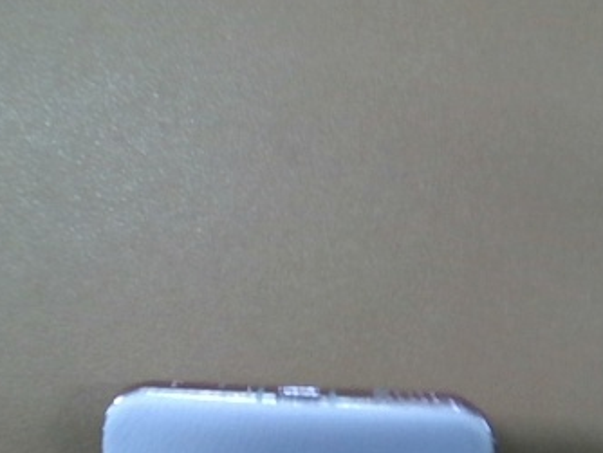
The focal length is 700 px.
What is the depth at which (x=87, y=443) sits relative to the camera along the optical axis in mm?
151

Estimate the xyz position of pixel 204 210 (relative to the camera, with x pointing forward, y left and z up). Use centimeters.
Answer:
(15.8, 2.1, 0.3)

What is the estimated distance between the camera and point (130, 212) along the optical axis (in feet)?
0.515

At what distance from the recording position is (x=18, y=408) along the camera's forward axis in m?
0.151

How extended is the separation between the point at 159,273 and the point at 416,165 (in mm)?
62

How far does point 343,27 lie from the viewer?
0.538 feet

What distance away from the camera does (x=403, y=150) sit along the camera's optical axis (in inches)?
6.35

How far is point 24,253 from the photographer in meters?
0.155

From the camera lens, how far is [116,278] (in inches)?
6.11

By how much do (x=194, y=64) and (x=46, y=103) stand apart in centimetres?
3.3

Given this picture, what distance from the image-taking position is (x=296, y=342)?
155 mm

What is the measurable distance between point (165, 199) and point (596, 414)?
11.0cm

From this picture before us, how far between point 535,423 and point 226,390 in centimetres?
7.3

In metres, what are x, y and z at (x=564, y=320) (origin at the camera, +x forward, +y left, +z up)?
(0.158, -0.061, -0.022)

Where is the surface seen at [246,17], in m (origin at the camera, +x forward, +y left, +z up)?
(0.163, 0.012, 0.046)

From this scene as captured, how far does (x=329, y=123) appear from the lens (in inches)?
6.35

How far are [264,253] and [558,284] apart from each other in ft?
0.224
